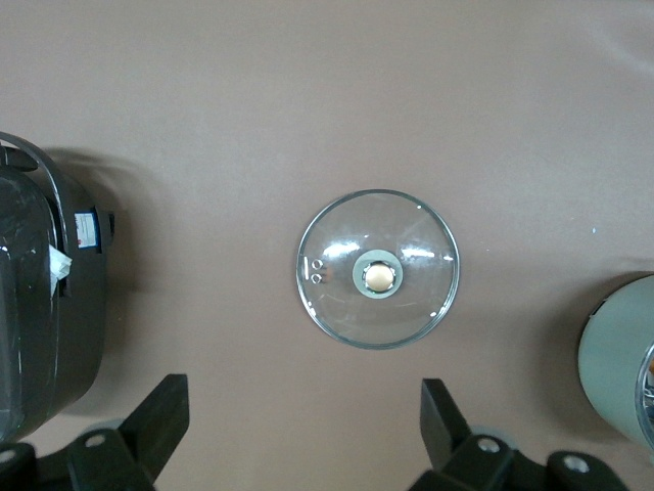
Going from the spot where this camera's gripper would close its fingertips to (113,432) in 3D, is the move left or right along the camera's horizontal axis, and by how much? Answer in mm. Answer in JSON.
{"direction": "left", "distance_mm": 49}

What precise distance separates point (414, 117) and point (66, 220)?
47.4 cm

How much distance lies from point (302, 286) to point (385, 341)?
0.15 m

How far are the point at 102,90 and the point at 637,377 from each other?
0.81 meters

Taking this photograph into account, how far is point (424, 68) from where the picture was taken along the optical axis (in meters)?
0.56

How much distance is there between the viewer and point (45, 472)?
0.325 ft

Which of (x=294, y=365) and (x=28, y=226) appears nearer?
(x=28, y=226)

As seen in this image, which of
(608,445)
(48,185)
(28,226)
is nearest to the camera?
(28,226)

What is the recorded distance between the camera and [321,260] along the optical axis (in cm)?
59.6

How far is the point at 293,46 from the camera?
0.57m

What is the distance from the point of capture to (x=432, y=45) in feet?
1.84

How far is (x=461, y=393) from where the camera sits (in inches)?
23.92

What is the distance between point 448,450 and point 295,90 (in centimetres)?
54.9

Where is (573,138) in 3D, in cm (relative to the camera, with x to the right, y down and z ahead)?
(35.1, -16.0, 56.6)

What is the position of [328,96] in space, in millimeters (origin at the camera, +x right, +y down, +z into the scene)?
(-2, -222, 574)

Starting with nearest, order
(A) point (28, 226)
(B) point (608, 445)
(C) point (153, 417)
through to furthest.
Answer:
(C) point (153, 417) < (A) point (28, 226) < (B) point (608, 445)

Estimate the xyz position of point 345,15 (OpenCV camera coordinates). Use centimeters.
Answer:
(2.2, -33.4, 56.2)

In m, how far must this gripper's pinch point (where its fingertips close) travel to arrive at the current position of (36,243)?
0.44

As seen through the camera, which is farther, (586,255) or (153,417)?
(586,255)

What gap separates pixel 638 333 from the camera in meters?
0.48

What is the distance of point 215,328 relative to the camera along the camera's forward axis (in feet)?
2.01

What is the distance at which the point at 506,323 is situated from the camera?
0.59 metres

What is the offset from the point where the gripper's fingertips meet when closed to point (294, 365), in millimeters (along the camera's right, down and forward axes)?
(-45, 117, 449)

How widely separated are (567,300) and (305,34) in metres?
0.55

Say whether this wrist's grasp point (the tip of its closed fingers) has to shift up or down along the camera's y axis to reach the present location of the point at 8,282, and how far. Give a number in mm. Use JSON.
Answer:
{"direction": "up", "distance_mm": 27}

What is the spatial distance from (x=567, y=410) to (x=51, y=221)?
75.9 centimetres

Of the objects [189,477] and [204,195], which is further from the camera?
[189,477]
